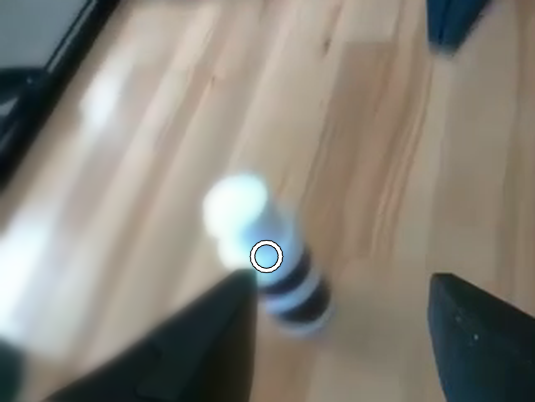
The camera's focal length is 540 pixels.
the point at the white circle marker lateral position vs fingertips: left 2cm
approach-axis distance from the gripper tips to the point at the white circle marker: 10cm
